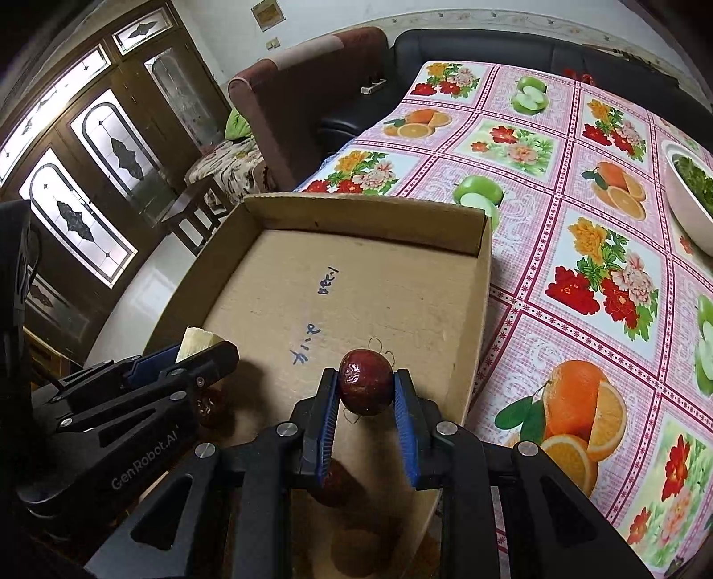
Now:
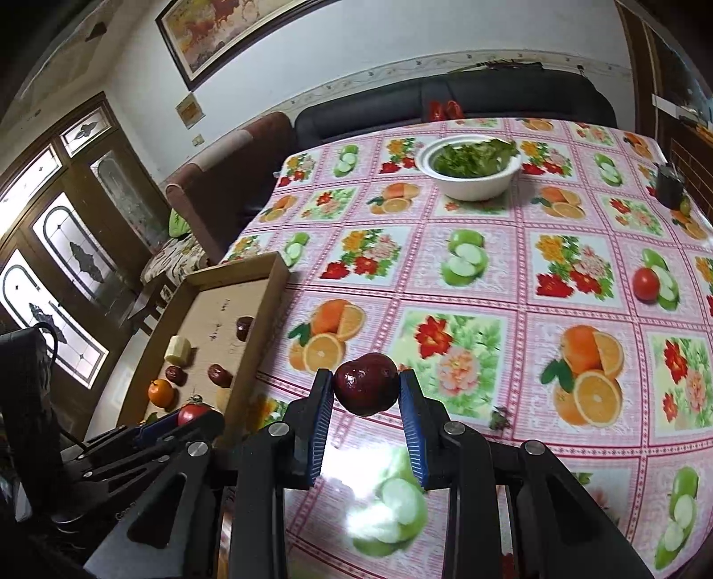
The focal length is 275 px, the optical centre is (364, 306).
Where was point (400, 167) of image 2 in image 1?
[610, 142]
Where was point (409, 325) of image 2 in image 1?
[665, 447]
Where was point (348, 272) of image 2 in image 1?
[596, 304]
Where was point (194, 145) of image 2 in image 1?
[268, 48]
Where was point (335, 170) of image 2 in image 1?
[514, 102]
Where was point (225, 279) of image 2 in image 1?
[328, 221]
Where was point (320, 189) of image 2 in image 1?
[491, 118]
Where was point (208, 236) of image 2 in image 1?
[272, 141]
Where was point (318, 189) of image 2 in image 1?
[488, 117]
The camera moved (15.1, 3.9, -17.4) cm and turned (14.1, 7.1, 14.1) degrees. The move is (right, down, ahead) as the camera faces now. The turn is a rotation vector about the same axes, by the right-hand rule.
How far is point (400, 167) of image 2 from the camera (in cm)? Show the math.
Same point in image 1: (610, 142)
Lens distortion: too large to triangulate
Estimated depth ≈ 43.2 cm
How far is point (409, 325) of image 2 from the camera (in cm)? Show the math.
Same point in image 1: (665, 447)
Lens distortion: too large to triangulate
Estimated depth ≈ 24.7 cm
